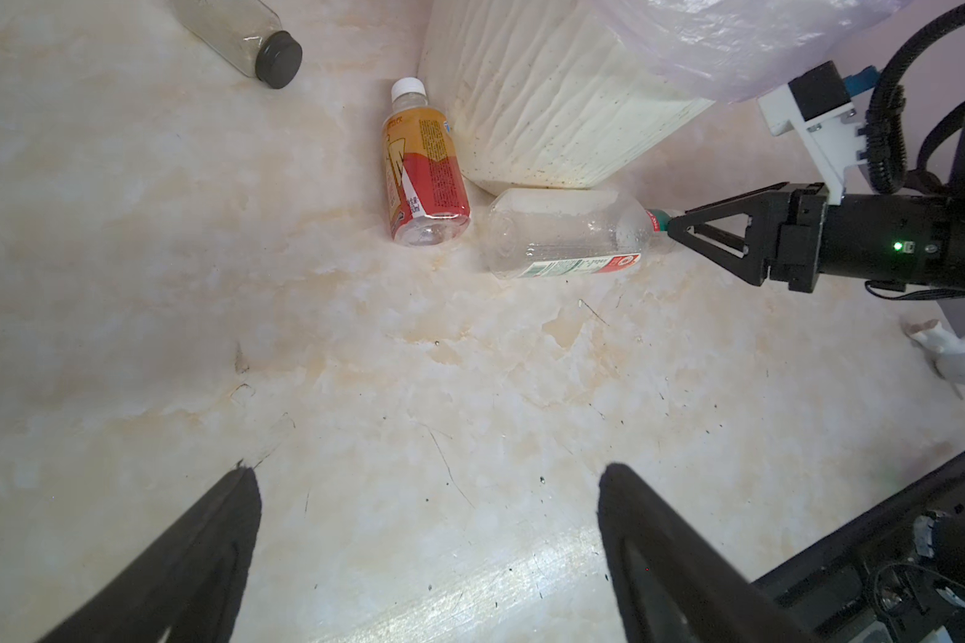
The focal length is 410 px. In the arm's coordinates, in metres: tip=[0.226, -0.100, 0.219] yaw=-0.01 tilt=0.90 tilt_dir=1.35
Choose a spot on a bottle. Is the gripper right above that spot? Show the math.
Bottle: at (223, 15)
Spot straight below the gripper: (346, 466)
Error right in the picture ≈ -0.122 m
Error up in the picture ≈ 0.306 m
Picture right, in the arm's axes = (cos(yaw), sin(yaw)) = (cos(-0.01), sin(-0.01)) = (1.000, -0.010)
Picture up, in the arm's axes = (-sin(yaw), cos(yaw)) = (0.010, 1.000)
Move = error right × picture right + error up × picture up = -0.122 × (1.000, -0.010) + 0.306 × (0.010, 1.000) = (-0.119, 0.307) m
Goal = tip + move = (0.226, -0.100) + (-0.119, 0.307) = (0.107, 0.207) m
Distance to move = √((-0.119)² + 0.307²) = 0.329 m
Lined up (within 0.02 m)? 0.329 ≥ 0.02, so no
